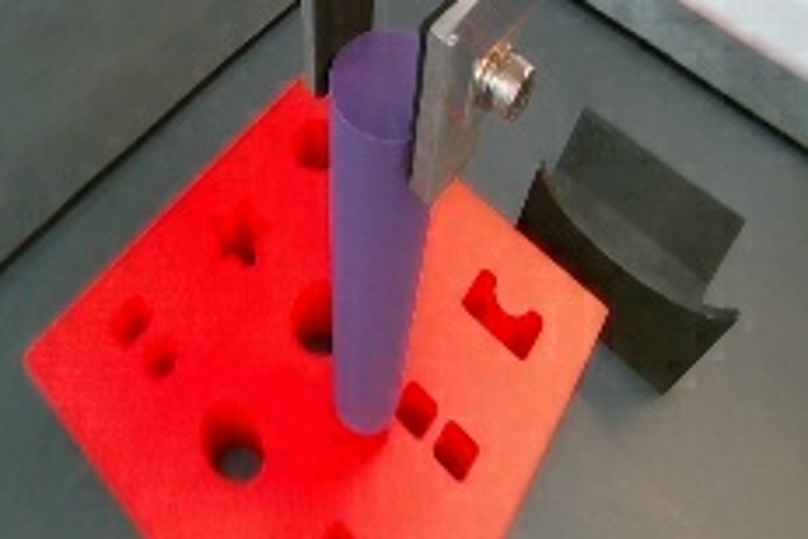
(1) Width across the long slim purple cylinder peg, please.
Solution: 1.2 in
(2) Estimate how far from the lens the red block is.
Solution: 11.1 in
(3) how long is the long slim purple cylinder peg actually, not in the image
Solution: 6.0 in
